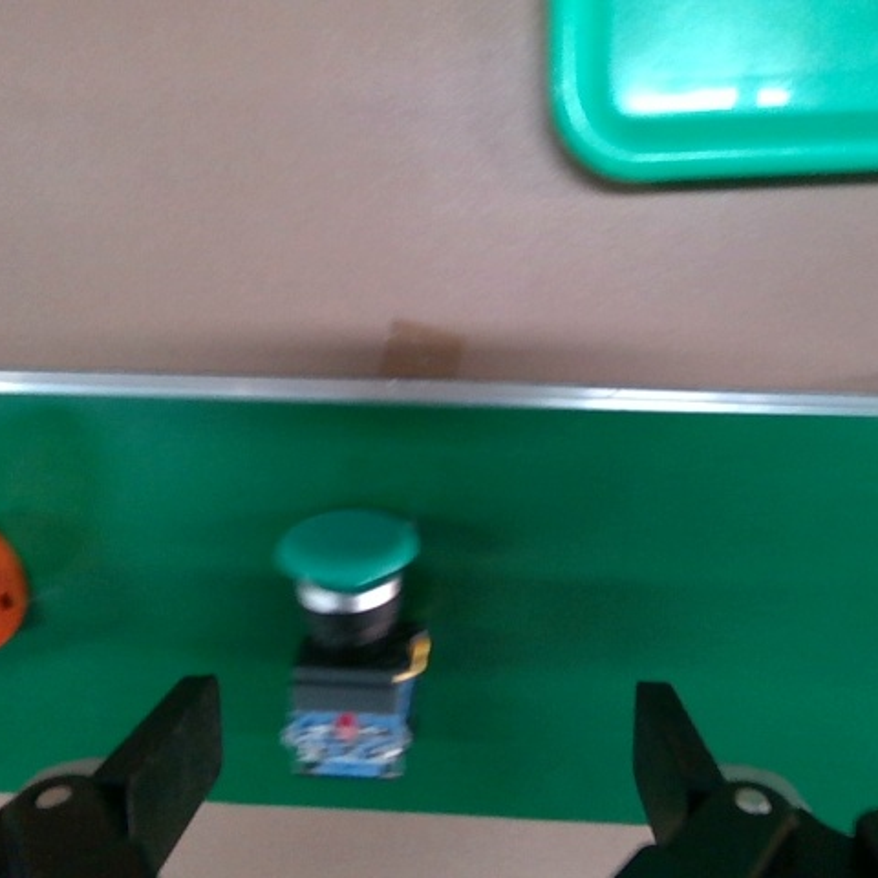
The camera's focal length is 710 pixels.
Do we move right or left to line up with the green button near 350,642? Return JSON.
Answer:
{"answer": "left"}
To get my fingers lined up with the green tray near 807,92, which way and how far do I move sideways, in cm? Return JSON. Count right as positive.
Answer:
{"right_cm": 12.6}
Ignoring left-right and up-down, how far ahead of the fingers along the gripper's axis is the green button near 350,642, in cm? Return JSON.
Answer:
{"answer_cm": 4.1}
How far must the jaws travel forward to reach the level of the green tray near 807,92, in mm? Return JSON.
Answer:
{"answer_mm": 100}
